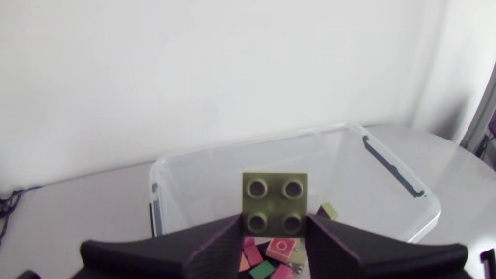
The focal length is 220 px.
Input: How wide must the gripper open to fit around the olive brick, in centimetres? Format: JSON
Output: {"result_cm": 3}
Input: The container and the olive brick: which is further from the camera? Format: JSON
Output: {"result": "container"}
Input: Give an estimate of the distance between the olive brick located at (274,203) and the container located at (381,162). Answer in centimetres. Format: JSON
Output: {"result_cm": 23}
